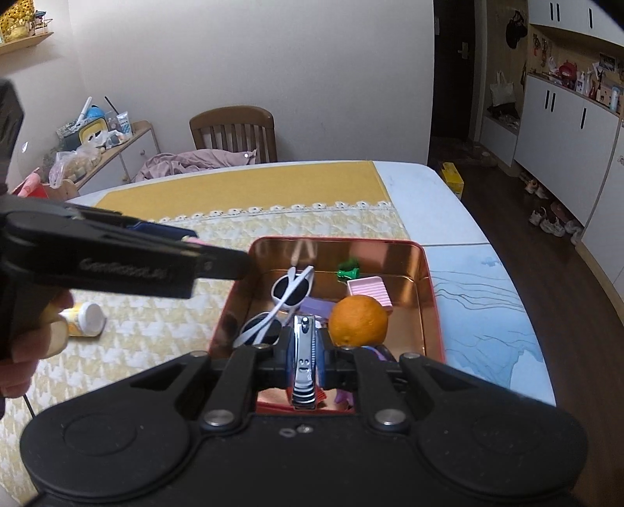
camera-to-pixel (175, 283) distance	106 mm.
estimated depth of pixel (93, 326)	288 mm.
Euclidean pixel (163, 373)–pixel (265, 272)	268 mm.
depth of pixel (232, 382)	72 mm.
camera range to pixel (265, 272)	341 mm.
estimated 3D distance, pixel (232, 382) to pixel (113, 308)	363 mm.
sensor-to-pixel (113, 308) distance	336 mm.
